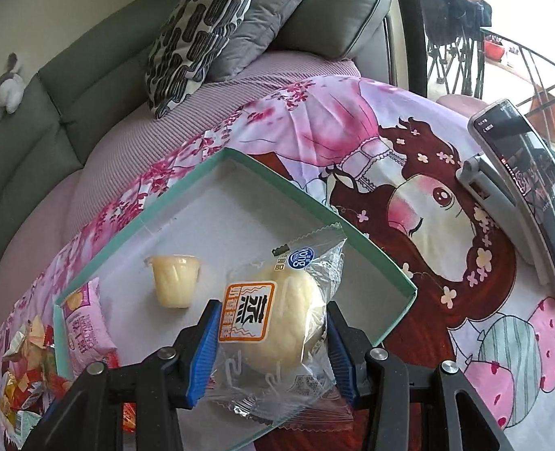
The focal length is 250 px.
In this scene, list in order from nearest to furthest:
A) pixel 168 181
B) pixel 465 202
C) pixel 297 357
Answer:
pixel 297 357
pixel 465 202
pixel 168 181

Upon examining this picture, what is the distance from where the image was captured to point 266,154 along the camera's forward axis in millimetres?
271

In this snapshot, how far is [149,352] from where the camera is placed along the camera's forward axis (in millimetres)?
163

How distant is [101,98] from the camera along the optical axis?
649 millimetres

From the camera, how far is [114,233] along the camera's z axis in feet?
0.911

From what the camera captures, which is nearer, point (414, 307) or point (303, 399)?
point (303, 399)

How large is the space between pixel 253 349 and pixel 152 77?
589mm

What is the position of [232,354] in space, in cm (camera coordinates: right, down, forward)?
(-1.8, 5.2, 9.0)

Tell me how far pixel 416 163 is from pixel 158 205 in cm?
25.6

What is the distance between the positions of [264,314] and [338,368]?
0.035 m

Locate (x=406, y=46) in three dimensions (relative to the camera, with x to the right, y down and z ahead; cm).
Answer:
(51.8, -72.2, 70.8)

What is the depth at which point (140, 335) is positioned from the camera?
0.175 m

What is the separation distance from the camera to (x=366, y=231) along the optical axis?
0.175 metres

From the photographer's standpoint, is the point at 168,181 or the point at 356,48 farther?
the point at 356,48

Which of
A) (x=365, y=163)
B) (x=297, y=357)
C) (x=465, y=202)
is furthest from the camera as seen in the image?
(x=365, y=163)

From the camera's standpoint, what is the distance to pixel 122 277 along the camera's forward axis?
0.223 m

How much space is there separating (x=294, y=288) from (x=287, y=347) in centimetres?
2.3

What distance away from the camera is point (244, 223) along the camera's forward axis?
0.215m

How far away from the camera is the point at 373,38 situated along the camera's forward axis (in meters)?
0.449

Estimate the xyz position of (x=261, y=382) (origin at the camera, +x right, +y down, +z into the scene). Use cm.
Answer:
(-0.6, 6.4, 8.8)

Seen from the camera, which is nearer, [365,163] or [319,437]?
[319,437]

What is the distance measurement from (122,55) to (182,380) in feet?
3.457

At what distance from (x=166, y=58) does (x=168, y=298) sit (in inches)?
19.90
